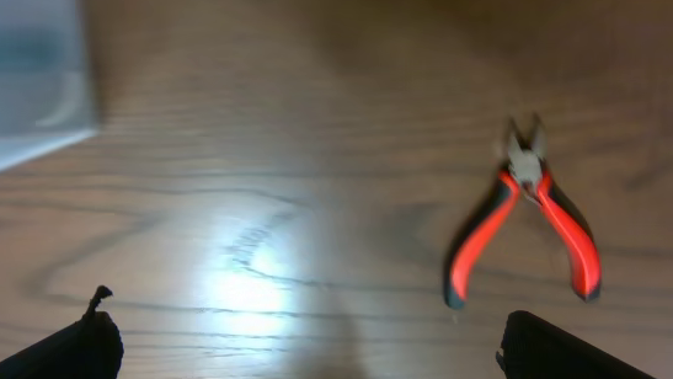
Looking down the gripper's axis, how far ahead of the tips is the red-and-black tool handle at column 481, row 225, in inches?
It's 4.6in.

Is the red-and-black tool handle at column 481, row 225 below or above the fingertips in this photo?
The red-and-black tool handle at column 481, row 225 appears above the fingertips in the photo.

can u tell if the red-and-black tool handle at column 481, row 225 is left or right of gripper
Looks like right.

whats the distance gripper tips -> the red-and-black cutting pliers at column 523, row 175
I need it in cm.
approx 16.5cm

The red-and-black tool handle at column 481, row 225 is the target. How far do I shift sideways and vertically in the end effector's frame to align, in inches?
Move the gripper 3.6in right and 1.2in down.

